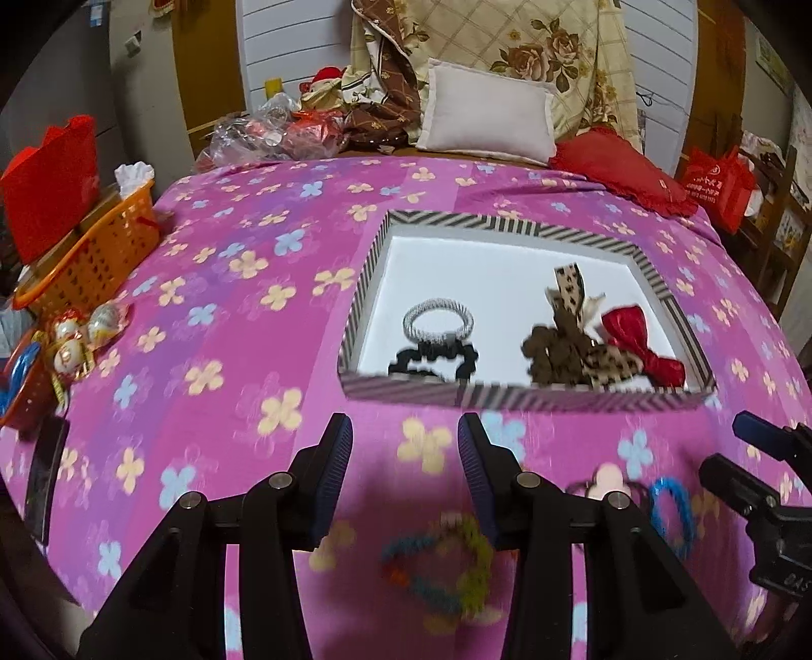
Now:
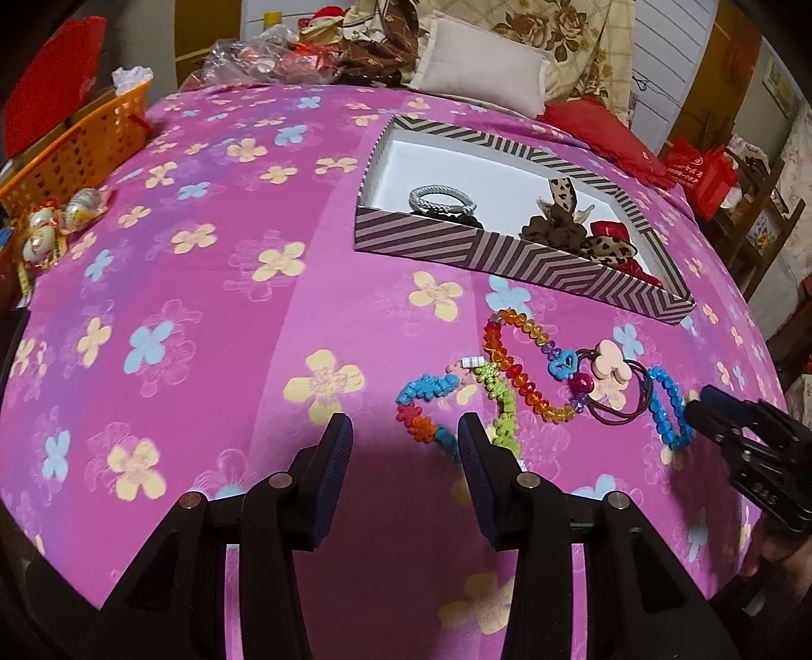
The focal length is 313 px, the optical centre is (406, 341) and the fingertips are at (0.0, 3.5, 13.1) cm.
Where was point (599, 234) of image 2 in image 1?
[608, 335]
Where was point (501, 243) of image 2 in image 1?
[487, 391]
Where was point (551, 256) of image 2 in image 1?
[545, 392]
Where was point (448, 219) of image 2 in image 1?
[439, 354]
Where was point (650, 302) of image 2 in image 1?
[664, 402]
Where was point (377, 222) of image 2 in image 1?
[362, 380]
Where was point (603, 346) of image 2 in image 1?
[600, 473]
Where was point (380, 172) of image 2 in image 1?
[373, 296]
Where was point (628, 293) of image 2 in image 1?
[637, 402]
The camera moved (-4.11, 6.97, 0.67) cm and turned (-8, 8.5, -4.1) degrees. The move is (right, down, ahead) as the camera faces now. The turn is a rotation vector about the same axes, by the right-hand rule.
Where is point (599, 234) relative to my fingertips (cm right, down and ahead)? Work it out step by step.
In image 1: (608, 335)
Lens distortion: too large to triangulate
Depth ≈ 25.0 cm
Right of the camera ≈ 18.9 cm
Down from the camera ≈ -10.4 cm
Offset = (right, down, depth) - fingertips = (18.9, -10.4, 25.0) - (0.0, 3.5, 13.1) = (18.9, -13.9, 11.9) cm
Between the fingers? no
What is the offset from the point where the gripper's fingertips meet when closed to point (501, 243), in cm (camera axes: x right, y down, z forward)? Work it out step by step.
In image 1: (487, 391)
Lens distortion: too large to triangulate
Depth ≈ 19.0 cm
Right of the camera ≈ 6.2 cm
Down from the camera ≈ -6.4 cm
Offset = (right, down, depth) - fingertips = (6.2, -6.4, 19.0) - (0.0, 3.5, 13.1) = (6.2, -9.9, 5.9) cm
Between the fingers? no
